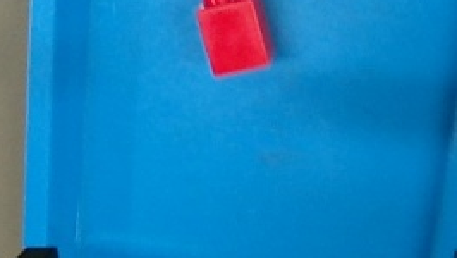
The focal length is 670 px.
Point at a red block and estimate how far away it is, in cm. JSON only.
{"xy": [232, 18], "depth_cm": 35.3}
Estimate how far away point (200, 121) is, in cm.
39.3
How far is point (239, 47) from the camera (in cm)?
35.6
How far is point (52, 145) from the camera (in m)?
0.38
